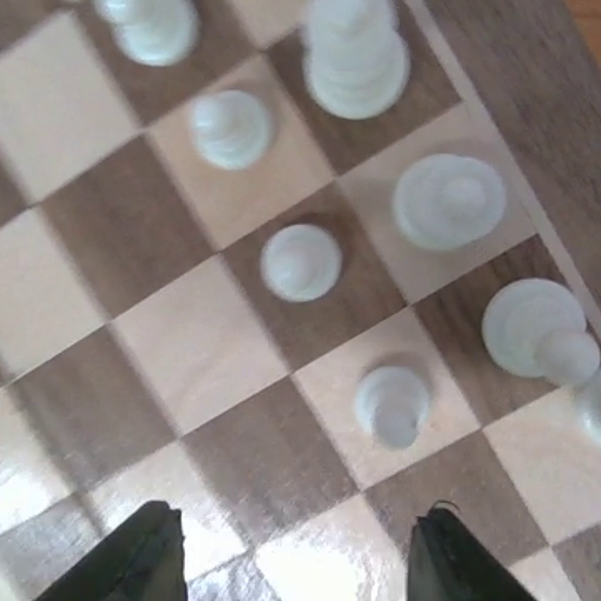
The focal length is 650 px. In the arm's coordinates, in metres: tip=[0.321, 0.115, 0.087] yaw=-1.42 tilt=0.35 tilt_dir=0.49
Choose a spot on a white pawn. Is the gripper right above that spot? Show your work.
White pawn: at (152, 17)
Going straight down, the gripper lands at: (331, 438)
Gap right in the picture ≈ -0.034 m
Gap up in the picture ≈ 0.085 m
Picture right, in the arm's axes = (cos(yaw), sin(yaw)) = (cos(-1.42), sin(-1.42)) = (0.150, -0.989)
Picture up, in the arm's axes = (-sin(yaw), cos(yaw)) = (0.989, 0.150)
Move = gap right × picture right + gap up × picture up = -0.034 × (0.150, -0.989) + 0.085 × (0.989, 0.150) = (0.079, 0.046) m
New position = tip + move = (0.321, 0.115) + (0.079, 0.046) = (0.400, 0.161) m
Length of the move = √(0.079² + 0.046²) = 0.091 m
Lined up (within 0.02 m)? 0.091 ≥ 0.02, so no
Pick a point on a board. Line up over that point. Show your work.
Board: at (25, 337)
Going straight down, the gripper lands at: (331, 438)
Gap right in the picture ≈ -0.071 m
Gap up in the picture ≈ 0.021 m
Picture right, in the arm's axes = (cos(yaw), sin(yaw)) = (cos(-1.42), sin(-1.42)) = (0.150, -0.989)
Picture up, in the arm's axes = (-sin(yaw), cos(yaw)) = (0.989, 0.150)
Move = gap right × picture right + gap up × picture up = -0.071 × (0.150, -0.989) + 0.021 × (0.989, 0.150) = (0.010, 0.073) m
New position = tip + move = (0.321, 0.115) + (0.010, 0.073) = (0.331, 0.188) m
Length of the move = √(0.010² + 0.073²) = 0.074 m
Lined up already (within 0.02 m)? 0.074 ≥ 0.02, so no
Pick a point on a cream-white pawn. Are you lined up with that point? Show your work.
Cream-white pawn: at (230, 120)
Going straight down, the gripper lands at: (331, 438)
Gap right in the picture ≈ -0.017 m
Gap up in the picture ≈ 0.065 m
Picture right, in the arm's axes = (cos(yaw), sin(yaw)) = (cos(-1.42), sin(-1.42)) = (0.150, -0.989)
Picture up, in the arm's axes = (-sin(yaw), cos(yaw)) = (0.989, 0.150)
Move = gap right × picture right + gap up × picture up = -0.017 × (0.150, -0.989) + 0.065 × (0.989, 0.150) = (0.062, 0.027) m
New position = tip + move = (0.321, 0.115) + (0.062, 0.027) = (0.383, 0.142) m
Length of the move = √(0.062² + 0.027²) = 0.068 m
Lined up (within 0.02 m)? 0.068 ≥ 0.02, so no
